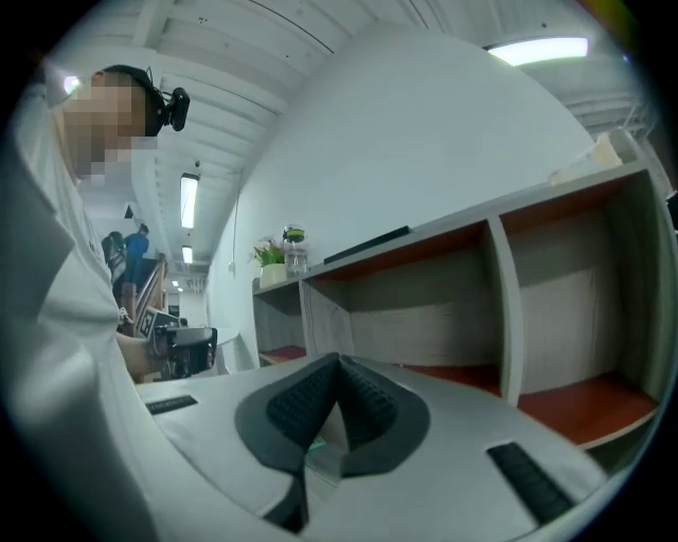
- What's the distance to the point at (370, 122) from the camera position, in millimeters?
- ~374 millimeters
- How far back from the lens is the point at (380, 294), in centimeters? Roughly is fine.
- ~33 centimeters
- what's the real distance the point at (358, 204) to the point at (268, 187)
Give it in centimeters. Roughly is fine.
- ~73 centimeters
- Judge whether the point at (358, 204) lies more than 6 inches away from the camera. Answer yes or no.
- Yes
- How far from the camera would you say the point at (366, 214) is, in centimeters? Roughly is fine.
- ~38 centimeters
